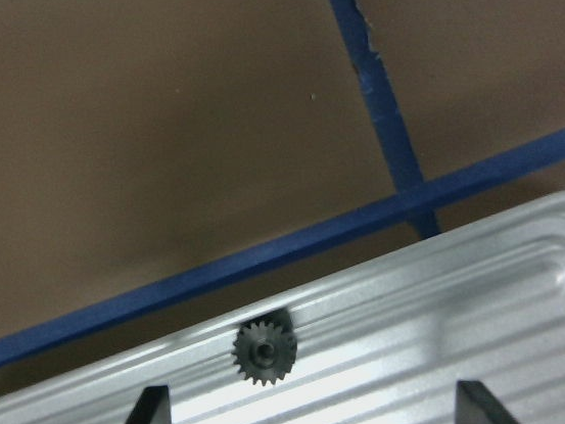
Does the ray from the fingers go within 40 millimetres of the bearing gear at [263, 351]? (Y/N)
Y

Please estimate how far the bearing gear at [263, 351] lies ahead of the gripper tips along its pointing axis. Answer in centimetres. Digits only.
0.6

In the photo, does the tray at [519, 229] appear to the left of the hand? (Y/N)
N

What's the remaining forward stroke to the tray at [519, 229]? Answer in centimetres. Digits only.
0.7

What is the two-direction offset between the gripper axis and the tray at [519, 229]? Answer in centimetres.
right 7.1 / up 5.5

